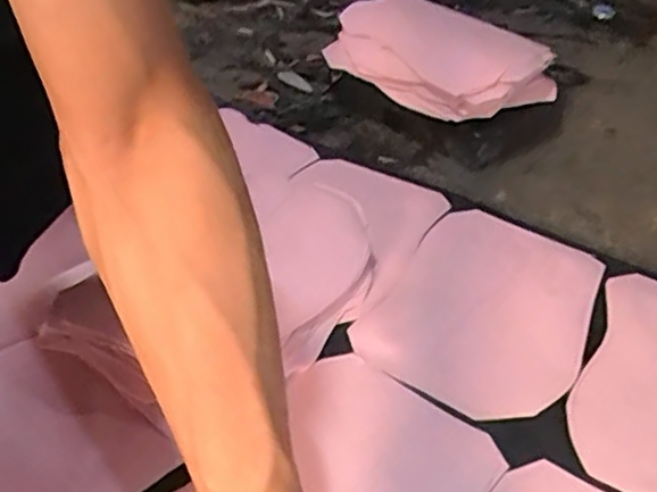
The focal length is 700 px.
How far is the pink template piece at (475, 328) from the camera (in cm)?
68.4
